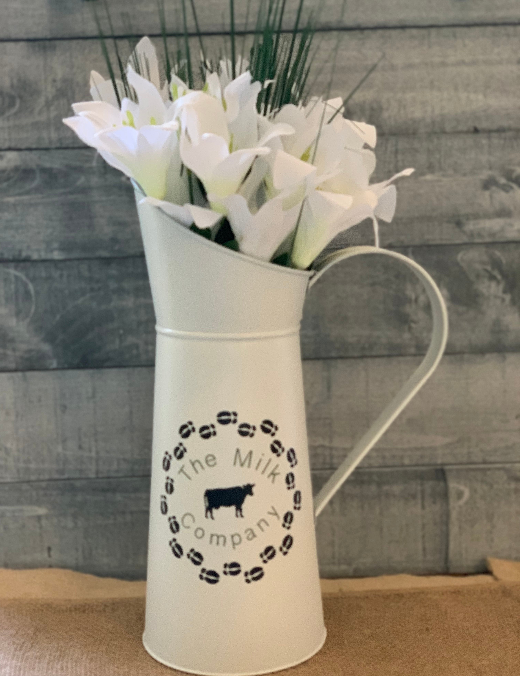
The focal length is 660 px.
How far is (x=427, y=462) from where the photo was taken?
879 millimetres

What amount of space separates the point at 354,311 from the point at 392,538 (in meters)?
0.31

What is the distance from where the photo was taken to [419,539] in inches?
34.8

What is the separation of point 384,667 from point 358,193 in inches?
18.2

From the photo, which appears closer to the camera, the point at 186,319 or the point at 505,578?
the point at 186,319

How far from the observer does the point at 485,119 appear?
0.84 m

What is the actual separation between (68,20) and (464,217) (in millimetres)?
552

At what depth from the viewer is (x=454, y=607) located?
2.49ft

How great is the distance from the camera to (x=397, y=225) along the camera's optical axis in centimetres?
85

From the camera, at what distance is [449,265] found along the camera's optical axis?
858 millimetres

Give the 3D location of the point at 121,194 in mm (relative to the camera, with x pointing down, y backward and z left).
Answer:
(-182, -833, 175)

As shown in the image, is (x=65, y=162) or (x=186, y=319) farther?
(x=65, y=162)

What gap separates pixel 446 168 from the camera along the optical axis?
85cm

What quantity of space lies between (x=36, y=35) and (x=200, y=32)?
0.21m

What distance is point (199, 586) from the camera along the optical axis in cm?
61

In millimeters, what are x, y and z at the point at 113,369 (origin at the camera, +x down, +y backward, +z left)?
(41, -853, 189)

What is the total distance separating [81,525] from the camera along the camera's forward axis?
0.86m

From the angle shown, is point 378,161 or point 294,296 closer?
point 294,296

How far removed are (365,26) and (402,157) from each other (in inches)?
6.6

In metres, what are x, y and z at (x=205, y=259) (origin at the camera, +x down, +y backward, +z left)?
(-0.07, -0.58, 0.05)

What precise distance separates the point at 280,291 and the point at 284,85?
0.19 meters
